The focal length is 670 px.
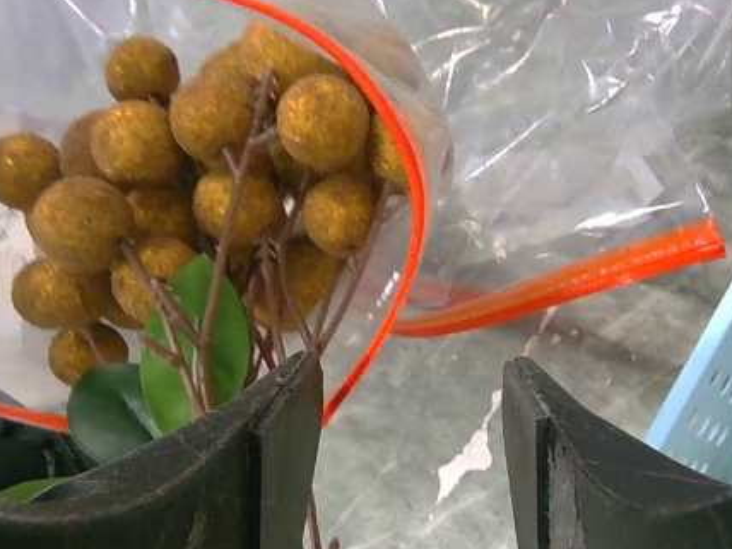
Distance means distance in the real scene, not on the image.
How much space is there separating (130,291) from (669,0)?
28.1 cm

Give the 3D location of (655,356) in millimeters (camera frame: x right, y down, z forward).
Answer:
(121, 34, 268)

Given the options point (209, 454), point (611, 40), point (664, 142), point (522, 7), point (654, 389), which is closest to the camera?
point (209, 454)

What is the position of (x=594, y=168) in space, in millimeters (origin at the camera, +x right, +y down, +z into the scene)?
(108, -50, 308)

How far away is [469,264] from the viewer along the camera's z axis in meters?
0.329

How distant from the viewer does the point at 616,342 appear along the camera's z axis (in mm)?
280

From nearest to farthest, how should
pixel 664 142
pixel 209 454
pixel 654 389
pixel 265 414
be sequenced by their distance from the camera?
pixel 209 454 < pixel 265 414 < pixel 654 389 < pixel 664 142

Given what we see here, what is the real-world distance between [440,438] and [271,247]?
0.176 metres

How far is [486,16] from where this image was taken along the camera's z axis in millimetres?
372

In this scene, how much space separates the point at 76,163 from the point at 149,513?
0.138 metres

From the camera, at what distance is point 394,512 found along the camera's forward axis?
1.051 feet

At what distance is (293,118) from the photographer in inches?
6.09

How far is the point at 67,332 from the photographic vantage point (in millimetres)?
184

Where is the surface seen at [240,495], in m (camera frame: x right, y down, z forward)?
(-0.017, 0.031, 0.095)

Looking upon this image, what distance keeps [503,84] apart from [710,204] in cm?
12.9

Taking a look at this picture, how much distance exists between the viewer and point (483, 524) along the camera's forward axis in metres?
0.292

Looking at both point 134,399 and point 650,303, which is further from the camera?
point 650,303

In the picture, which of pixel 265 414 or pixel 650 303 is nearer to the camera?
pixel 265 414

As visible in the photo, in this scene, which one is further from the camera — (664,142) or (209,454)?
(664,142)

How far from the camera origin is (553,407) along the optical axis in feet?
0.343

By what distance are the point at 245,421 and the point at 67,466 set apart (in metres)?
0.394

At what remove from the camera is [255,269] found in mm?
174

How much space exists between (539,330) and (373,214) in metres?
0.161
